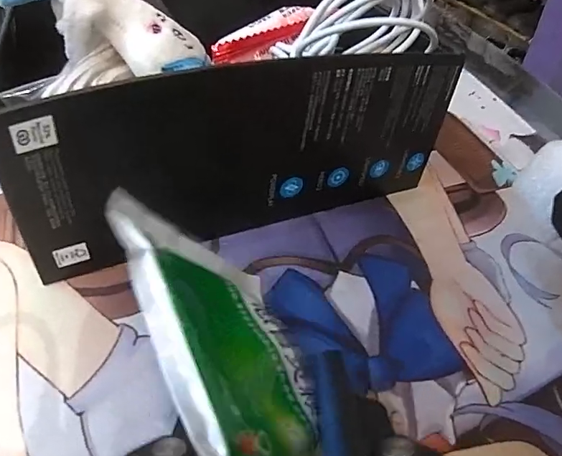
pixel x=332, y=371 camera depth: 10.9 centimetres.
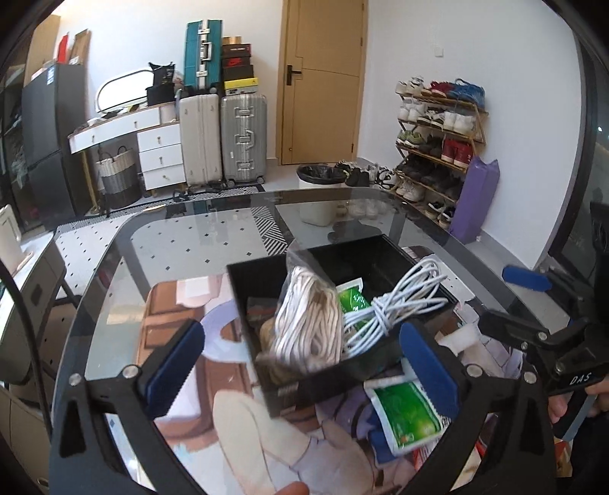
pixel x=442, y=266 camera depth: 33.6 centimetres.
